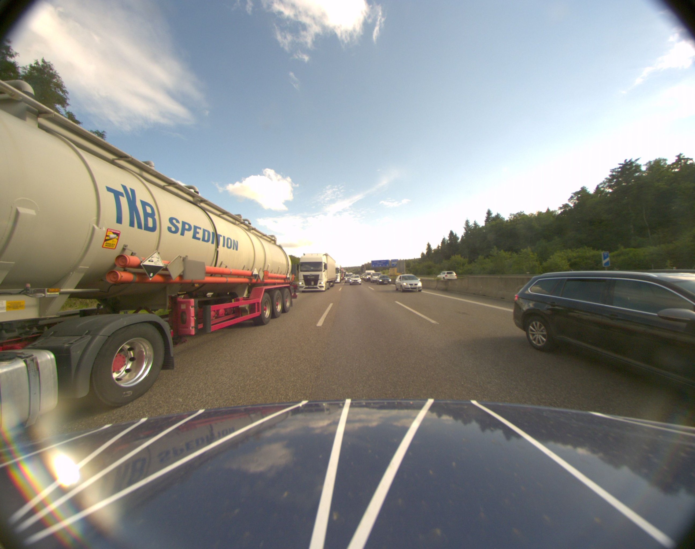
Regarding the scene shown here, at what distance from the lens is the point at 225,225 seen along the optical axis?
723 cm

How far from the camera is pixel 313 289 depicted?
76.7 feet

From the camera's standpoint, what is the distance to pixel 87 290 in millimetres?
3096

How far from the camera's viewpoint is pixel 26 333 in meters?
2.73

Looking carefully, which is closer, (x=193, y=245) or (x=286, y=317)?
(x=193, y=245)

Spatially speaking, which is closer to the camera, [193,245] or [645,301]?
[645,301]

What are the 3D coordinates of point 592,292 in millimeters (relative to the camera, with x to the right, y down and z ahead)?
(3689, 227, 3692)

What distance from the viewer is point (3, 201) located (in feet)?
7.05

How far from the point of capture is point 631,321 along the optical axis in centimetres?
283

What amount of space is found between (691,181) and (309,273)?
300ft

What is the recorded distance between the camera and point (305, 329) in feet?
25.3

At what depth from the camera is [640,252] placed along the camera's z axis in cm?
3140

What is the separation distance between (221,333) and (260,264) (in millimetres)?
3191

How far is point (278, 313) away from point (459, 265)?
222 feet

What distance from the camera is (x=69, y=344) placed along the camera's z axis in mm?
2745

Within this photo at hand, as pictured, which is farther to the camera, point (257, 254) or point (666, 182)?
point (666, 182)

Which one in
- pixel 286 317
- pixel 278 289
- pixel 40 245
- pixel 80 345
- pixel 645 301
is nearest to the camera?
pixel 40 245

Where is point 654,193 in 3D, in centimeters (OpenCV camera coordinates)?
(7252, -1996, 5792)

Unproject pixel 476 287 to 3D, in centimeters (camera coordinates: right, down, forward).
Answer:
(834, 66, 1590)

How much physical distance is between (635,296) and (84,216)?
6693 mm

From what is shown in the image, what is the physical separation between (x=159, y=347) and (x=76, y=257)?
1.59 meters

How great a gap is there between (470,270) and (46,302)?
64989 mm

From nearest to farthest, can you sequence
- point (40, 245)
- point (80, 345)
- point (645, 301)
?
1. point (40, 245)
2. point (80, 345)
3. point (645, 301)
